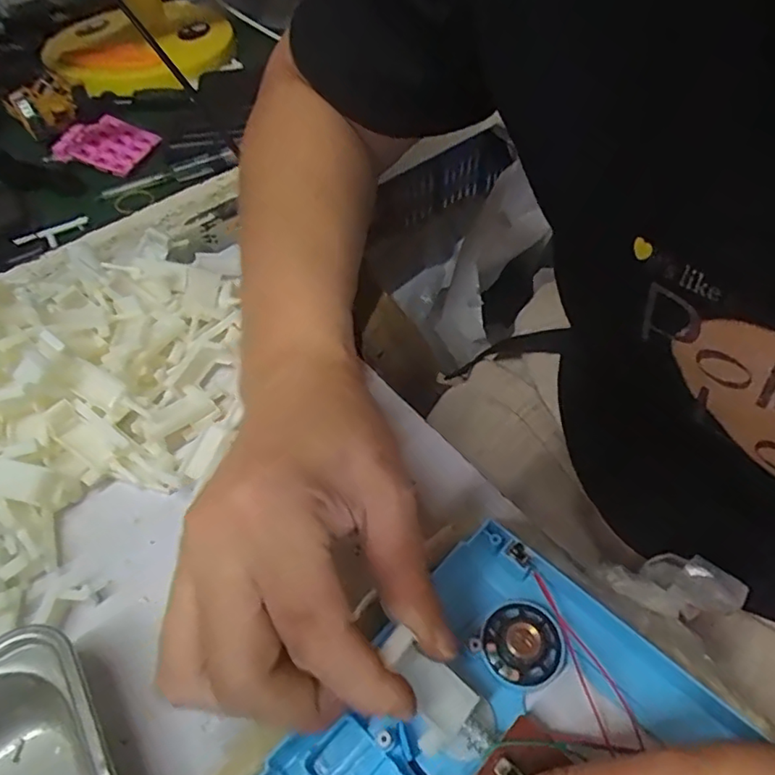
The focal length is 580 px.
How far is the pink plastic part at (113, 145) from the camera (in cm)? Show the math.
Edges: (51, 149), (161, 138)
Actual size ≈ 9.5 cm
Apparent size = √((161 - 51)² + (149 - 138)²) = 111 px
Depth = focal length · actual size / apparent size = 580 · 9.5 / 111 = 49.6 cm
